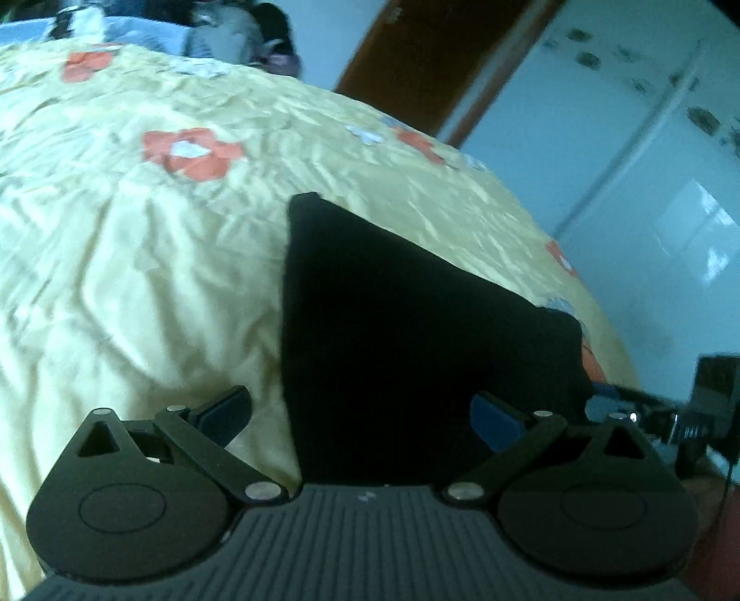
Is the distance from the camera to point (120, 89) greater than the distance to point (102, 346)?
Yes.
Is point (638, 438) less than 0.16 m out from the lens?
Yes.
Depth reading at point (362, 24)?
Around 1.732 m.
Any idea how far point (606, 425) is from point (128, 250)?
approx 0.223 m
Tell me how far into the scene point (128, 250) sits, measured from the camera.
Approximately 0.153 m.
Which one is farther, camera-wise: point (606, 425) or point (176, 372)?
Farther: point (176, 372)
distance point (362, 24) and point (176, 372)
Looks like 2.524 m.
I'd like to know the distance between point (120, 89) and point (102, 346).
Roughly 0.344 m in a straight line.
